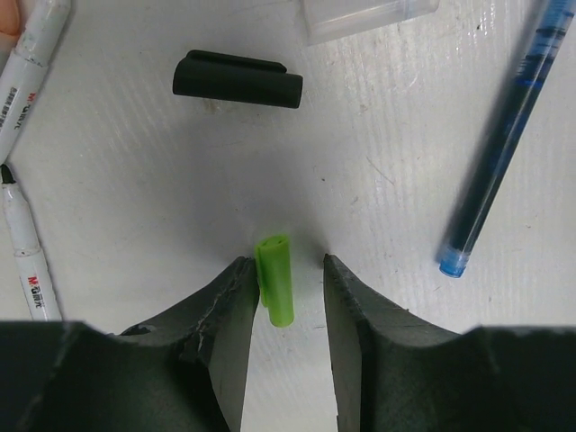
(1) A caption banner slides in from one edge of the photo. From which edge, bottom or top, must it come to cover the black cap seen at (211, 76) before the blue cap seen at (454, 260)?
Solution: top
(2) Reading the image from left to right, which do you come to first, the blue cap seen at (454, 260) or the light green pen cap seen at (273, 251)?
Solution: the light green pen cap
